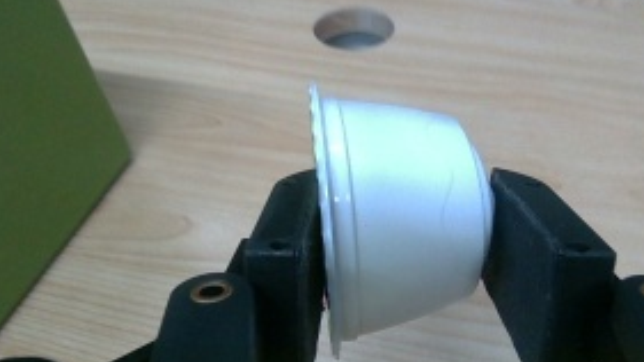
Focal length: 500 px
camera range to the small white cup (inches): 3.4
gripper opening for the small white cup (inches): 1.3
